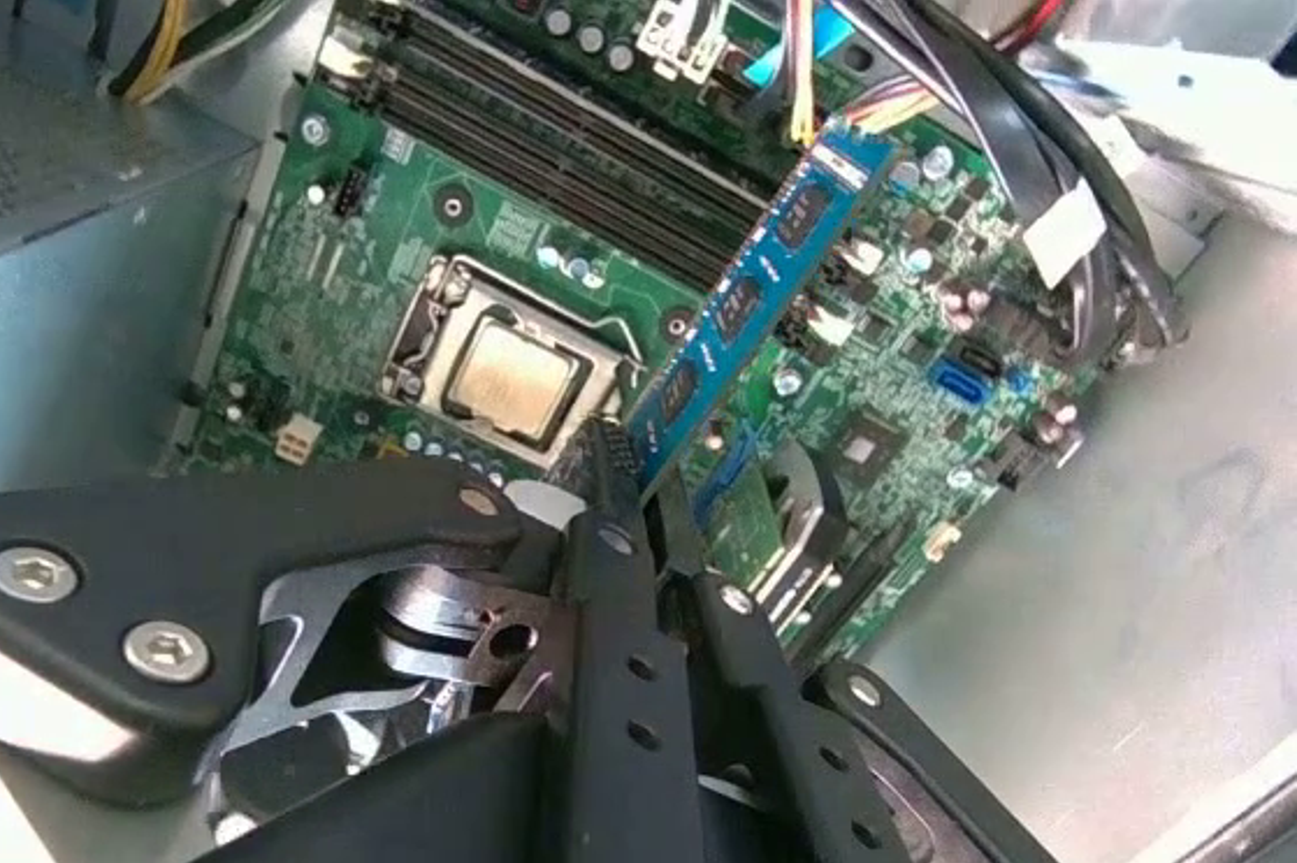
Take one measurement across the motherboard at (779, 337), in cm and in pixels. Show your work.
Physical span ≈ 25.1 cm
Edges: (276, 181), (1078, 430)
Span in the image = √((1078 − 276)² + (430 − 181)²) = 840 px
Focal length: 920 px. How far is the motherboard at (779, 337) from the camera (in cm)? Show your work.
Distance from the camera = focal length × physical span ÷ span in the image = 920 × 25.1 ÷ 840 = 27.5 cm
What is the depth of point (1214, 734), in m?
0.197
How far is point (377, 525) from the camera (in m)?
0.103
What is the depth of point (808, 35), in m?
0.198
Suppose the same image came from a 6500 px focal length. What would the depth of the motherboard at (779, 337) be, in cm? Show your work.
Distance from the camera = focal length × physical span ÷ span in the image = 6500 × 25.1 ÷ 840 = 194.2 cm
